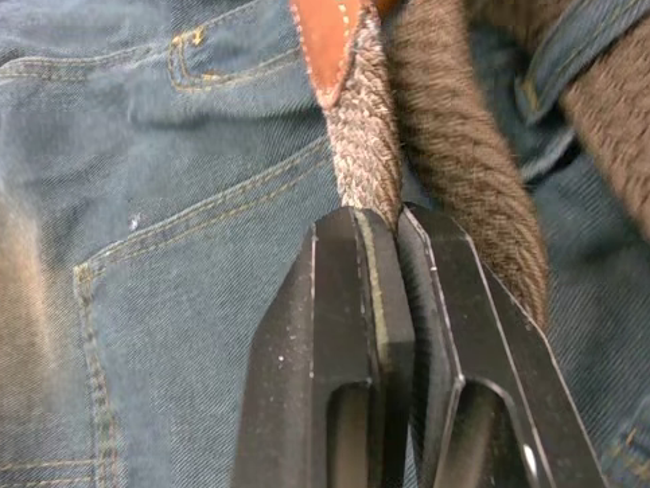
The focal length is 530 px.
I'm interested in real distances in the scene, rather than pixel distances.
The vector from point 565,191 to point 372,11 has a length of 64 mm.
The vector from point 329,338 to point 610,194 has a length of 90 mm.
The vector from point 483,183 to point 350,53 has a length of 34 mm.
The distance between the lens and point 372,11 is 96 mm.
